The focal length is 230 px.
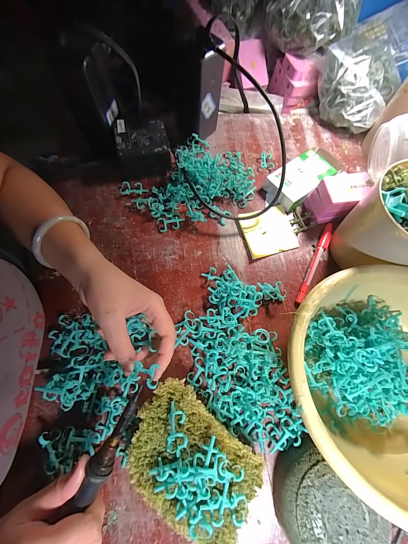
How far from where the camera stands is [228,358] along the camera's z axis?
0.913ft

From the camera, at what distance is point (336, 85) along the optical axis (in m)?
0.38

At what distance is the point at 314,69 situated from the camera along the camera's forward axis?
1.346 feet

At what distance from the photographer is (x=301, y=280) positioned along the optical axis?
1.095 ft

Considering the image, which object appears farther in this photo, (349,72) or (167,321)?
(349,72)

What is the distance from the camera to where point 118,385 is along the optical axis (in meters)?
0.28

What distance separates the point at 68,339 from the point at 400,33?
724 mm

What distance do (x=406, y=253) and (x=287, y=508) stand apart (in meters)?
0.29

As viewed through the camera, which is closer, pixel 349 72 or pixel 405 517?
pixel 405 517

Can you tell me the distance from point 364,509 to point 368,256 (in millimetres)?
258

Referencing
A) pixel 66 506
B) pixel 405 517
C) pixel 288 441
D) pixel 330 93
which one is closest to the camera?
pixel 405 517

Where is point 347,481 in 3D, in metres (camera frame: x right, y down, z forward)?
(0.119, 0.173, 0.190)

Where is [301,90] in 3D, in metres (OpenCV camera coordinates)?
(0.183, -0.339, 0.430)

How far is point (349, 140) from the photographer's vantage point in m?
0.43

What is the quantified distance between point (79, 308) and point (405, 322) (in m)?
0.42

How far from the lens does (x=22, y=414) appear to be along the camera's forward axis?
218 millimetres

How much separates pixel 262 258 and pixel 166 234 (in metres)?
0.15

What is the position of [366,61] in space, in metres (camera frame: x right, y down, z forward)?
(0.255, -0.330, 0.362)

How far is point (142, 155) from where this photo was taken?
1.108ft

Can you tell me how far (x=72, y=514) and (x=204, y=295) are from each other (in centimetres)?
23.8

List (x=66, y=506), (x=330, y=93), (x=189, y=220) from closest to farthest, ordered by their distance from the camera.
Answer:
(x=66, y=506) → (x=189, y=220) → (x=330, y=93)

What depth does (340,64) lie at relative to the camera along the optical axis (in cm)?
37.1

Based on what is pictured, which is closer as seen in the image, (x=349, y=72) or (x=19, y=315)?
(x=19, y=315)
